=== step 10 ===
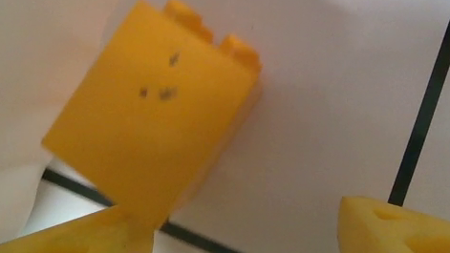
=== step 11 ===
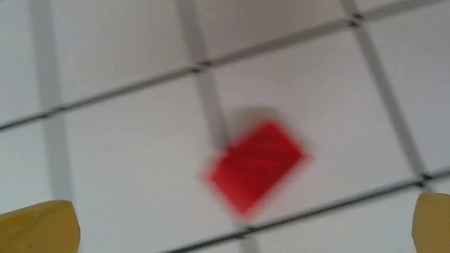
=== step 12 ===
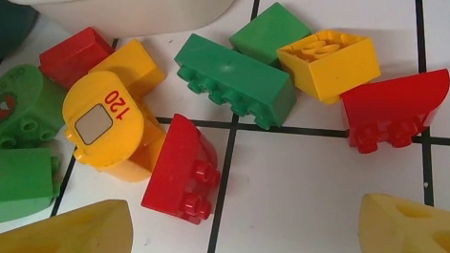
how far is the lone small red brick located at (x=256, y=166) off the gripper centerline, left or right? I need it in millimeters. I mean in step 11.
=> Should be 9 mm right.
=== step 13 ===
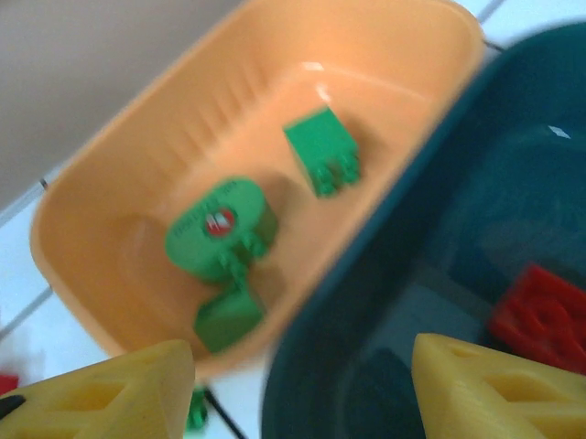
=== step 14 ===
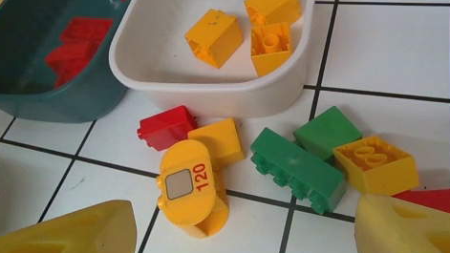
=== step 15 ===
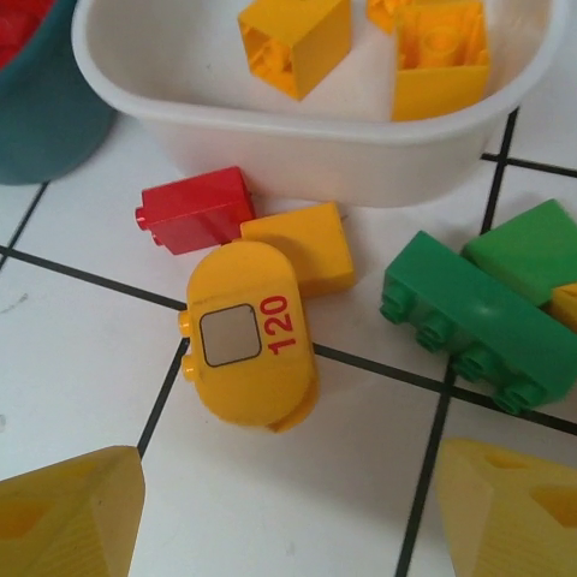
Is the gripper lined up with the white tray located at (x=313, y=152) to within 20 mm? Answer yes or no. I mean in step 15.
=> No.
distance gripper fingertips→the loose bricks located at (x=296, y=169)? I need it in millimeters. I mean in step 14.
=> My estimate: 157 mm.
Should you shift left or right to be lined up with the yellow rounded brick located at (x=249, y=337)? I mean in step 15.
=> Left, no doubt.
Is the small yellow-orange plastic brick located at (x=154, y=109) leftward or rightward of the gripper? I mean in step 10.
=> For the small yellow-orange plastic brick located at (x=154, y=109), it's left.
